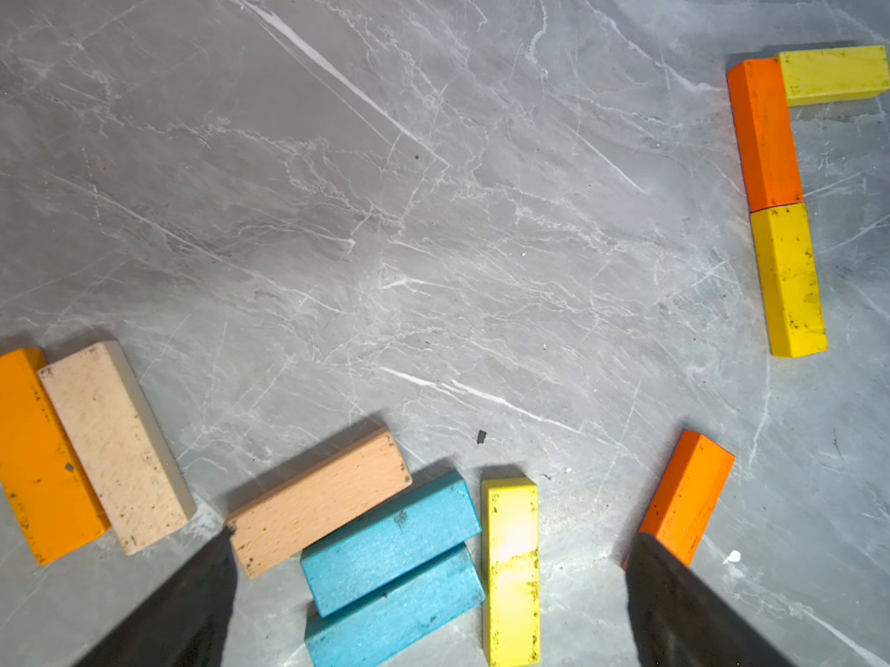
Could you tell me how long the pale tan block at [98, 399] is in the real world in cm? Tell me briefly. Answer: Roughly 8.8 centimetres.
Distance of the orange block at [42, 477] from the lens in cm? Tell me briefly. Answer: Looks like 19.1 centimetres.
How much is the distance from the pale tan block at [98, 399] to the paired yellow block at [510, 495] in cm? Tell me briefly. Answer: Straight line: 20.5 centimetres.
